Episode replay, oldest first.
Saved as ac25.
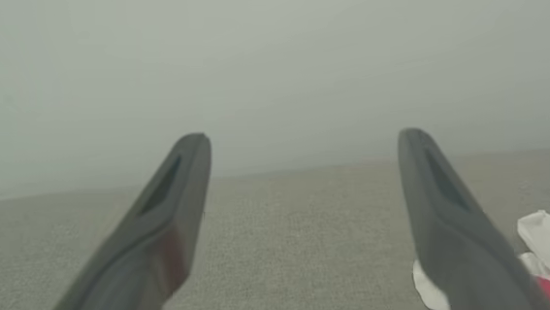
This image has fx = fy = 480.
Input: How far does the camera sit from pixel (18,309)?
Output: ~33.9 centimetres.
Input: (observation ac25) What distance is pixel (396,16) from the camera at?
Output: ~60.3 centimetres.
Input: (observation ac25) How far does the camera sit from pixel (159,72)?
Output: ~62.2 centimetres.
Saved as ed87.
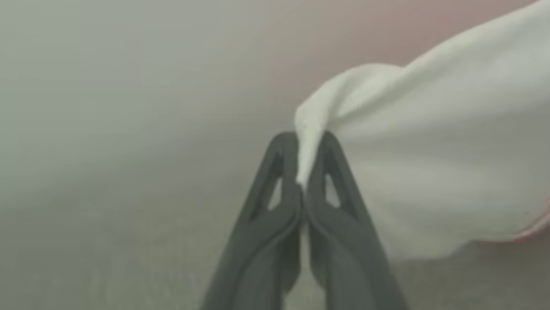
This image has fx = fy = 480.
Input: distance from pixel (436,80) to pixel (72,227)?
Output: ~24.4 centimetres.
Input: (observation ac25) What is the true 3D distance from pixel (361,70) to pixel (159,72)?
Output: ~26.6 centimetres.
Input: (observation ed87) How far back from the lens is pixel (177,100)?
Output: ~43.1 centimetres.
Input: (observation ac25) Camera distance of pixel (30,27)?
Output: ~58.9 centimetres.
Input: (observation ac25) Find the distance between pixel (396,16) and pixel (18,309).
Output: ~51.0 centimetres.
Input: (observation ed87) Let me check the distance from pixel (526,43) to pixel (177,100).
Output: ~34.1 centimetres.
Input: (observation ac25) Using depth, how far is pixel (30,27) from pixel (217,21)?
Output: ~22.4 centimetres.
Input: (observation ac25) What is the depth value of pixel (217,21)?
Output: ~59.6 centimetres.
